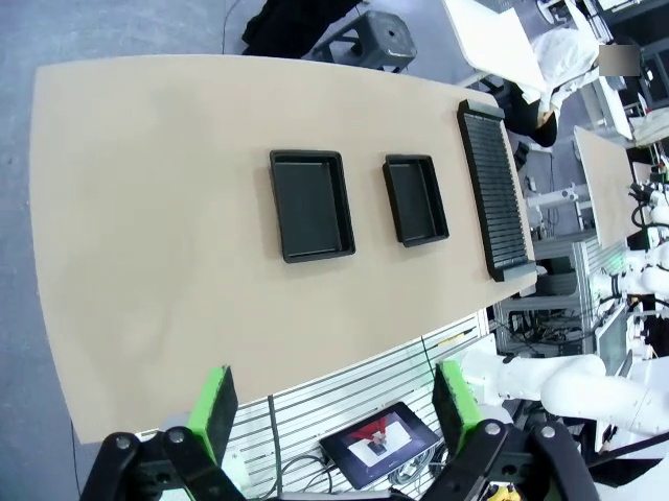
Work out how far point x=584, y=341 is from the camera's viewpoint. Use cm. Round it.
165
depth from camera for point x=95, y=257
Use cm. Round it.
47
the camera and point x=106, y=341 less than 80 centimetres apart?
Yep
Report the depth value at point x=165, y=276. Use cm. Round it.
52
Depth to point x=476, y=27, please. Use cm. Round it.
108
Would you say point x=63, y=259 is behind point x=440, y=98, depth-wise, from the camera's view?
Nope
